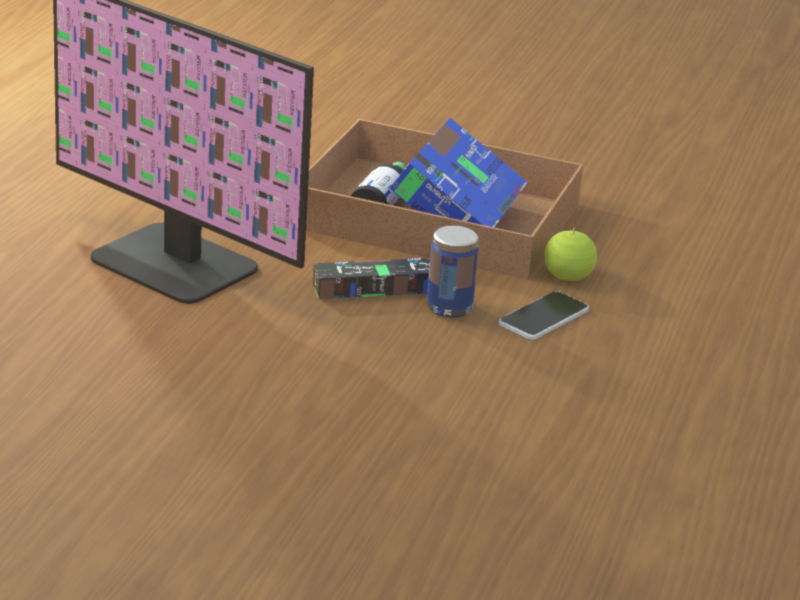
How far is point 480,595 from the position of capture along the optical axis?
2346mm

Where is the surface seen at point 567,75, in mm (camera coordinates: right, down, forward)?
(325, -436, 3831)

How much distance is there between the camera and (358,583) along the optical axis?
7.714ft

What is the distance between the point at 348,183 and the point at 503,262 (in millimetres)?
384

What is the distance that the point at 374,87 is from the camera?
12.178 feet

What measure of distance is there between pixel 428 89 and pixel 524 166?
46.8 centimetres

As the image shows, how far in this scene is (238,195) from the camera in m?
2.886

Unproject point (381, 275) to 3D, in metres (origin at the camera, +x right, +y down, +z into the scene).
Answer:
(-0.028, -0.037, 2.971)

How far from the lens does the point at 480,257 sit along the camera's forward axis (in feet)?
10.094

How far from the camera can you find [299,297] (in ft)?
9.734

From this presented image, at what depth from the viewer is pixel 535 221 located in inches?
127.72

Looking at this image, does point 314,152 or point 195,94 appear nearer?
point 195,94

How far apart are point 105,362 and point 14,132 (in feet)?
2.639

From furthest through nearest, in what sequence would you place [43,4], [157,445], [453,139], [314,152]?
[43,4] → [314,152] → [453,139] → [157,445]

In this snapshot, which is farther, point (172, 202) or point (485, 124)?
point (485, 124)

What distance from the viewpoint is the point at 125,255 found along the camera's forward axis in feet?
9.932

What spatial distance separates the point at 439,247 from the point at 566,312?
0.739ft

